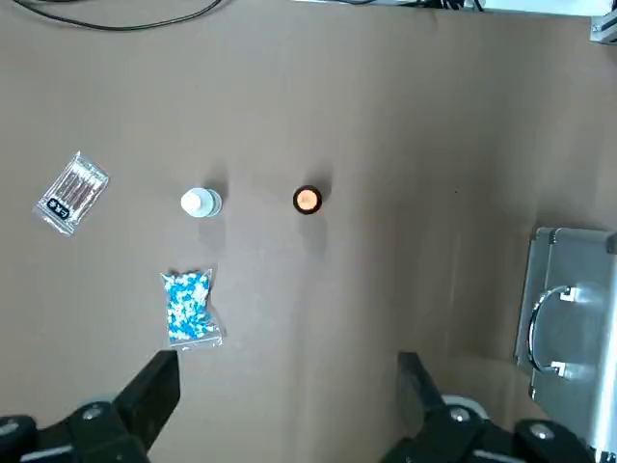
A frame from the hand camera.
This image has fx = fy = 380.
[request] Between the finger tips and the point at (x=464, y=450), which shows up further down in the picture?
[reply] The point at (x=464, y=450)
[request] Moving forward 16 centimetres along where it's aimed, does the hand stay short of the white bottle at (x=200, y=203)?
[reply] Yes
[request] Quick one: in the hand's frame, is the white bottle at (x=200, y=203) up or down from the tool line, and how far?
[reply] Up: 5.0 centimetres
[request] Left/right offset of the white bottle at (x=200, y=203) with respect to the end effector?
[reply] Left: 16.0 centimetres
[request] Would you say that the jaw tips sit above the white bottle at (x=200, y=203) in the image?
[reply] No
